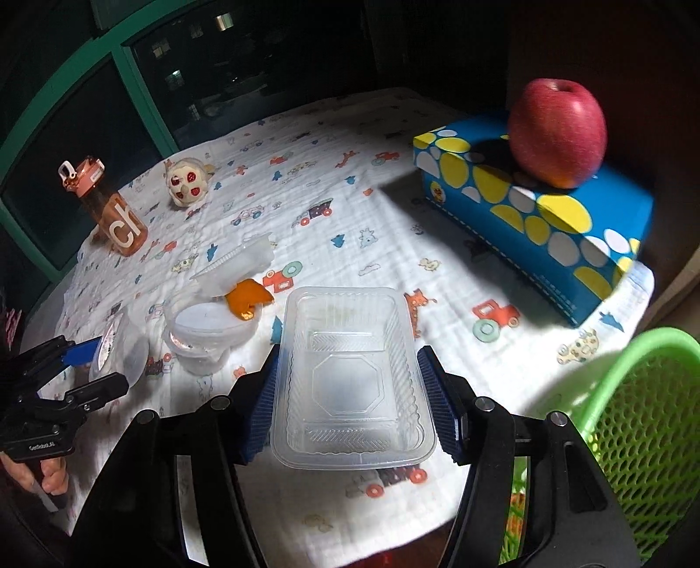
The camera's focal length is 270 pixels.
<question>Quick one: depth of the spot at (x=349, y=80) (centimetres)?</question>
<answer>About 56.8 cm</answer>
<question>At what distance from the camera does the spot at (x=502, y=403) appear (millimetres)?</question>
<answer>About 153 mm</answer>
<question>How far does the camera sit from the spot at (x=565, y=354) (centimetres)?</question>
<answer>About 15.8 cm</answer>
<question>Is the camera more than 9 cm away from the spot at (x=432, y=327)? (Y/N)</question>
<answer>Y</answer>
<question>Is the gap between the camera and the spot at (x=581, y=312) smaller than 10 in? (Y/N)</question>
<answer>Y</answer>
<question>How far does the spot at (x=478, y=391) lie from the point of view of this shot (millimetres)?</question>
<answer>About 164 mm</answer>
